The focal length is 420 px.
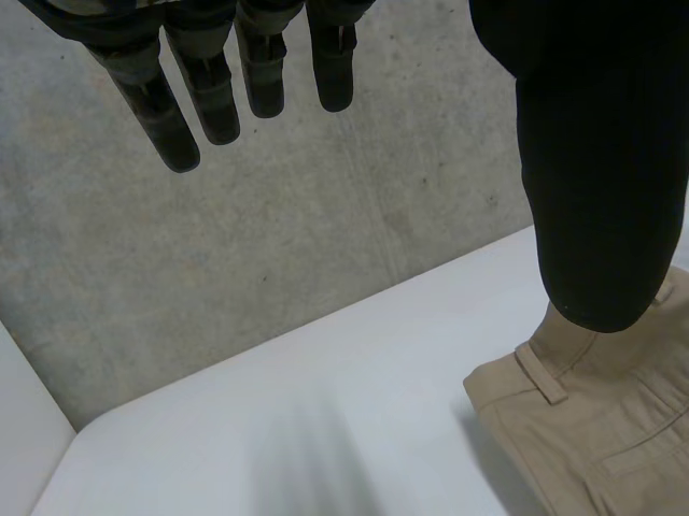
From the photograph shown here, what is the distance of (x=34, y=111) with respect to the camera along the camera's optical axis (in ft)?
1.808

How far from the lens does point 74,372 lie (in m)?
0.639

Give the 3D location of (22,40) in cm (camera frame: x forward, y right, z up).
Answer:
(53.1, -40.9, 28.0)

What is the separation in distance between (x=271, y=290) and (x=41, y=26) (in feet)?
1.525

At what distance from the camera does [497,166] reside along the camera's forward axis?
2.445 feet

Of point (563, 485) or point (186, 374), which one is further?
point (186, 374)

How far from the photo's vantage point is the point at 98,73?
1.834ft

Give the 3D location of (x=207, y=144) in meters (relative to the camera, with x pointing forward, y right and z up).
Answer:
(0.615, -0.202, 0.171)

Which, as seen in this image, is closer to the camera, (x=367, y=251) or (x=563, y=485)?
(x=563, y=485)

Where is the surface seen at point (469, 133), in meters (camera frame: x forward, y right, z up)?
(0.718, 0.212, 0.218)

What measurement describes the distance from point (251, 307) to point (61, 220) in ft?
0.972

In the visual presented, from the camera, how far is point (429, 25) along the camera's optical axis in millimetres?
657

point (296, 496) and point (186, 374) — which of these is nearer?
point (296, 496)

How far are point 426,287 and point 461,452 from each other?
0.343m

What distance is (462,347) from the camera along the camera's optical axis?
1.685 ft

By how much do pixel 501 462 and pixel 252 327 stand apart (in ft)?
1.473

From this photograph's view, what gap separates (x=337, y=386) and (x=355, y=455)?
0.121 metres

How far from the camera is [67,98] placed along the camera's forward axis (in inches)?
21.93

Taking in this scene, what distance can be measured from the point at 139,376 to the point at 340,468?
1.361 ft

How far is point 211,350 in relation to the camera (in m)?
0.687

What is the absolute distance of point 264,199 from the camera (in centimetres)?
65.4
